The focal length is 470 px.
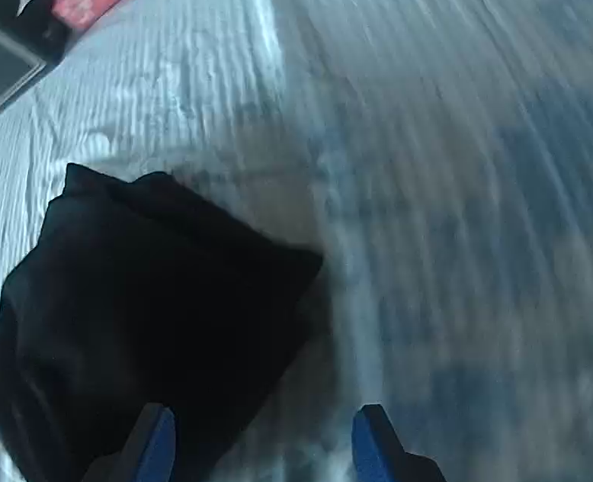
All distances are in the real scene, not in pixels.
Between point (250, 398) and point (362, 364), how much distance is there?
45 millimetres

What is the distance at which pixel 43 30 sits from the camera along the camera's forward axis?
0.409 metres

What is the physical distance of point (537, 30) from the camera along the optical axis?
0.174 metres

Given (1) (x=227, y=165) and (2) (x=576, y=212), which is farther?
(1) (x=227, y=165)

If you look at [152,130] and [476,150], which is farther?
[152,130]

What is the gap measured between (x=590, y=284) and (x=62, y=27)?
20.47 inches

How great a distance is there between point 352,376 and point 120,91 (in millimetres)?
263

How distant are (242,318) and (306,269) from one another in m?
0.031

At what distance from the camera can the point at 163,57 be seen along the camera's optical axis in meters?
0.300

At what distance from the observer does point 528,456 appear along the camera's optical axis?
4.77 inches

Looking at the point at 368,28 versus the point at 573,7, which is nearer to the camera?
the point at 573,7

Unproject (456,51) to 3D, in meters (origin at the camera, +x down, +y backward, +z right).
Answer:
(-0.085, -0.190, 0.071)

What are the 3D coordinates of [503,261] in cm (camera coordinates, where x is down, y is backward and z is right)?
(0.6, -14.9, 7.0)

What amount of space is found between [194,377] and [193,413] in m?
0.014

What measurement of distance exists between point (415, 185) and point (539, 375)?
8.3 cm

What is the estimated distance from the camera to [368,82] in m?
0.206

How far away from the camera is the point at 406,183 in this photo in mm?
178

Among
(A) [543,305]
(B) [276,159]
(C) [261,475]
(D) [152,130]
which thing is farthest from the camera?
(D) [152,130]

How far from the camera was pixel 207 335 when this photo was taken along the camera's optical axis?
0.176 metres

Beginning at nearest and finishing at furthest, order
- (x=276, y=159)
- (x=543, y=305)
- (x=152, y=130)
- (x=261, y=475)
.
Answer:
(x=543, y=305)
(x=261, y=475)
(x=276, y=159)
(x=152, y=130)

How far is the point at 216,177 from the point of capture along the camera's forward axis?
0.748 feet

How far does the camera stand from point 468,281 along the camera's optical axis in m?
0.153

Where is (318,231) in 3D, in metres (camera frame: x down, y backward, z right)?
(-0.004, -0.188, 0.009)
